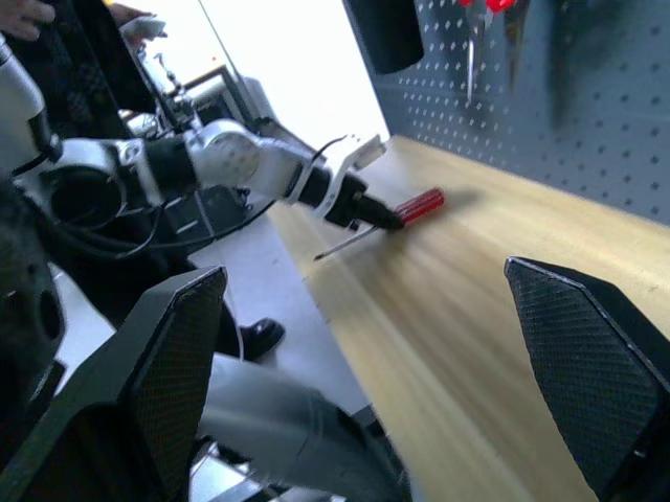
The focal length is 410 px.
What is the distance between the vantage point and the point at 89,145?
0.363 metres

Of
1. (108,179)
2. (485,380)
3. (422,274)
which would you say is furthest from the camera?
(422,274)

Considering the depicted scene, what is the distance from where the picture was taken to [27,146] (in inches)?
12.17

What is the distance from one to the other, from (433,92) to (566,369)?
562 mm

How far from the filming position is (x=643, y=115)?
1.011 feet

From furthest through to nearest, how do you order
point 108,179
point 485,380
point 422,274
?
point 422,274, point 108,179, point 485,380

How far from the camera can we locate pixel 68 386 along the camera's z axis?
0.061m

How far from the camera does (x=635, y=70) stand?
0.969ft

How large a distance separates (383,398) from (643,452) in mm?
286

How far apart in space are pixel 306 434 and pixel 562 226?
34.0cm

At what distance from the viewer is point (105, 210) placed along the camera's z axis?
0.367m

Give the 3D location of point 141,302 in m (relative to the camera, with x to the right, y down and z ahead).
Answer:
(-0.034, 0.010, 0.075)

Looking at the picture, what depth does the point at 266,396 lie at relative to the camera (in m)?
0.435

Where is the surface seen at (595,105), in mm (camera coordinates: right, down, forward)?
(223, -122, 342)

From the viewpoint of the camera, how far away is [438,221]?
0.499 m

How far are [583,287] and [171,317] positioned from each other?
7.4 centimetres

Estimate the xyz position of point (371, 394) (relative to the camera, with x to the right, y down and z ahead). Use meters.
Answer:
(0.035, 0.121, 0.343)

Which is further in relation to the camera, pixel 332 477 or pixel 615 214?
pixel 332 477

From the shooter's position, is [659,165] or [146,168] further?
[146,168]

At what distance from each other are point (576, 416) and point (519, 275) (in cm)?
3.3

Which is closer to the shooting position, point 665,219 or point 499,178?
point 665,219

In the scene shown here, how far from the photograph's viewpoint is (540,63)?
369mm

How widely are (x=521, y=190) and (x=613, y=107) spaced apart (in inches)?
5.97
